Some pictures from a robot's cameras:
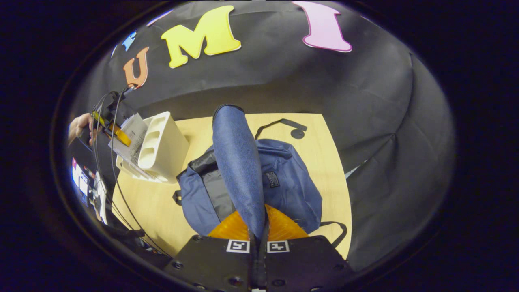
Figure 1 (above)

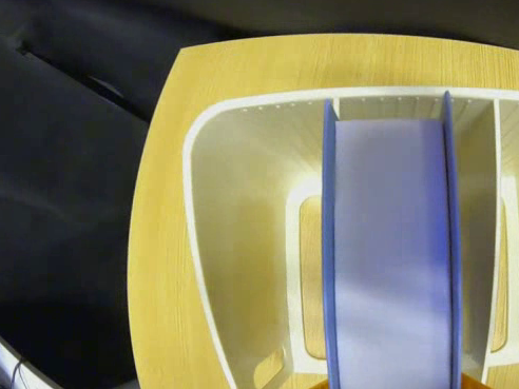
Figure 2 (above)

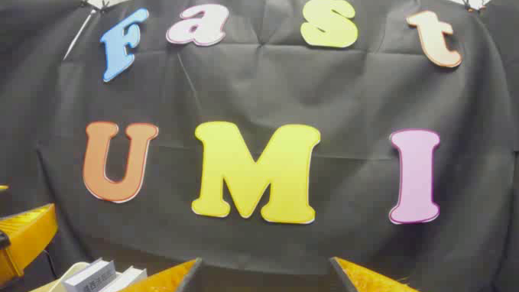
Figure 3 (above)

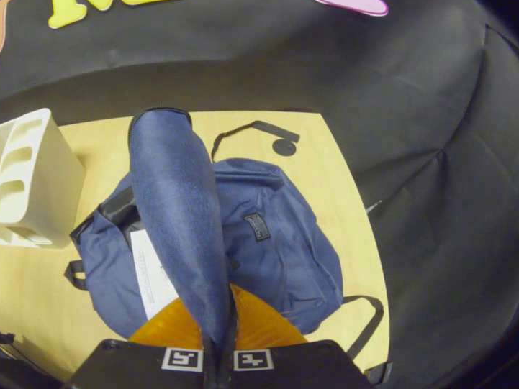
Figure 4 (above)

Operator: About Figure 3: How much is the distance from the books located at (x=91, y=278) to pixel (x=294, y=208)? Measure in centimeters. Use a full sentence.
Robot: Measured in 3D, the distance from the books located at (x=91, y=278) to pixel (x=294, y=208) is 51.7 cm.
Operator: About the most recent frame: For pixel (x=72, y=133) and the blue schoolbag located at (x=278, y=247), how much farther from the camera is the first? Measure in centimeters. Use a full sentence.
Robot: The difference in camera distance, pixel (x=72, y=133) minus the blue schoolbag located at (x=278, y=247), is 14.6 cm.
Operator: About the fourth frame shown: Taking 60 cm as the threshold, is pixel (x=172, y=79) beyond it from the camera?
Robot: No.
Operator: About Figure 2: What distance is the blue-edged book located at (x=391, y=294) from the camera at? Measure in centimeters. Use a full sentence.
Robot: The blue-edged book located at (x=391, y=294) sits 9.2 cm from the camera.
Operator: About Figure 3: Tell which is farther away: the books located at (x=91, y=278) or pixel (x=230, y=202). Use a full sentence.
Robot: Between the books located at (x=91, y=278) and pixel (x=230, y=202), the object deeper in the scene is pixel (x=230, y=202).
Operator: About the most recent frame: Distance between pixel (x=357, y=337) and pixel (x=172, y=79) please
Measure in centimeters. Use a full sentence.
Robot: The distance from pixel (x=357, y=337) to pixel (x=172, y=79) is 69.8 cm.
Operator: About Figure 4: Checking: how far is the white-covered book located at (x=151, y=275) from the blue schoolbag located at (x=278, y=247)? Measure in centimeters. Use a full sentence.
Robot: The real-world distance between the white-covered book located at (x=151, y=275) and the blue schoolbag located at (x=278, y=247) is approximately 18.9 cm.
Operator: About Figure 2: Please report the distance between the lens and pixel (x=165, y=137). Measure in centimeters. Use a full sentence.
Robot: The distance from the camera to pixel (x=165, y=137) is 41.2 cm.
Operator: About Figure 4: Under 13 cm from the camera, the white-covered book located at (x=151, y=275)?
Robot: No.
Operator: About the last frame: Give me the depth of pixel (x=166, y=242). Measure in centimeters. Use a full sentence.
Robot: Pixel (x=166, y=242) is at a depth of 10.8 cm.
